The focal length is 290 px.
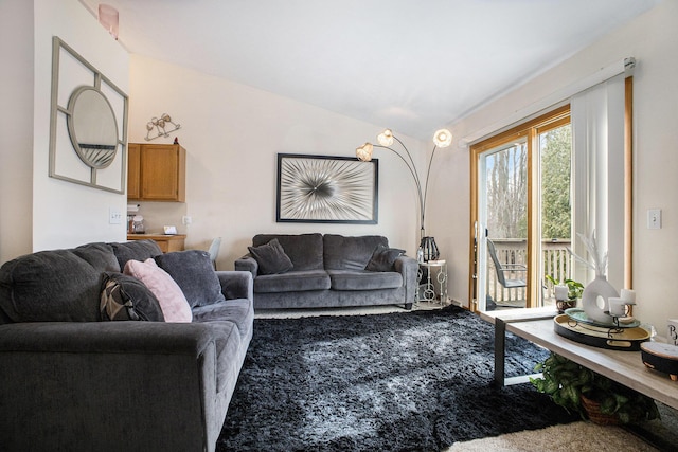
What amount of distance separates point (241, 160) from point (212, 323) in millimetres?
3066

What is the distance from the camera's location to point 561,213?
254 centimetres

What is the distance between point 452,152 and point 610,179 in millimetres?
2013

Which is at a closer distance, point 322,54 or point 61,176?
point 61,176

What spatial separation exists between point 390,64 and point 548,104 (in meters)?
1.42

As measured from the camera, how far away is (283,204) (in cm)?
419

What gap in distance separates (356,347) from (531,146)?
2406mm

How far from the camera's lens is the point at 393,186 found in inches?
176

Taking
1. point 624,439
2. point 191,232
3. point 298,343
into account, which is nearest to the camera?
point 624,439

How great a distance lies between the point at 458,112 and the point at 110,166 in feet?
11.6

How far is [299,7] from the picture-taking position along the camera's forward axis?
92.6 inches

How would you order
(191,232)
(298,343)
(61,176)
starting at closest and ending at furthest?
(61,176)
(298,343)
(191,232)

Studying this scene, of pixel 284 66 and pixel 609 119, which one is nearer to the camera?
pixel 609 119

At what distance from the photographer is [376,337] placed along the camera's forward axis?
2.50 m

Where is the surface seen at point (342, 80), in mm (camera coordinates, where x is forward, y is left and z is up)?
(3391, -44, 1709)

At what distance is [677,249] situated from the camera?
5.20 feet

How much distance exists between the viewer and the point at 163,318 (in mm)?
1290

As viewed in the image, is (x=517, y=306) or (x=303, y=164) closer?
(x=517, y=306)

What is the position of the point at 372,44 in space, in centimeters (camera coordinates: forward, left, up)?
(259, -30, 163)

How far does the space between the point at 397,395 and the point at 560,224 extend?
2.13 metres

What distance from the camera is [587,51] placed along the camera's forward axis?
2.10 metres

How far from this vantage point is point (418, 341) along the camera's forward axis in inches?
95.3

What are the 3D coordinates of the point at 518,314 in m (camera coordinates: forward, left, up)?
(1.83, -1.14, -0.56)
